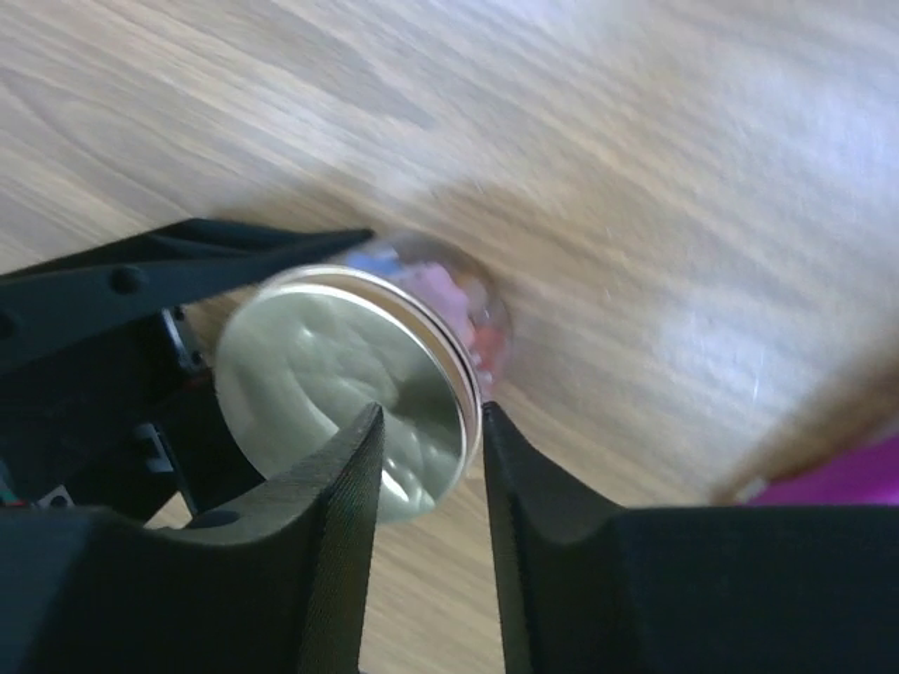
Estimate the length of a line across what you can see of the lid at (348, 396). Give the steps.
Physical size: about 8.0 cm
Edges: (218, 348), (468, 442)
Size in pixels = sqrt((468 - 218)^2 + (442 - 348)^2) = 267 px
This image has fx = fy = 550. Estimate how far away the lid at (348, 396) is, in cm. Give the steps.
Depth = focal length * physical size / size in pixels = 550 * 8.0 / 267 = 16.5 cm
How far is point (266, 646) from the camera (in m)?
0.062
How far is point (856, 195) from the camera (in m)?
0.155
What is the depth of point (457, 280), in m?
0.193
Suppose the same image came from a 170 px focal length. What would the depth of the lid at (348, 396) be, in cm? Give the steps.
Depth = focal length * physical size / size in pixels = 170 * 8.0 / 267 = 5.1 cm
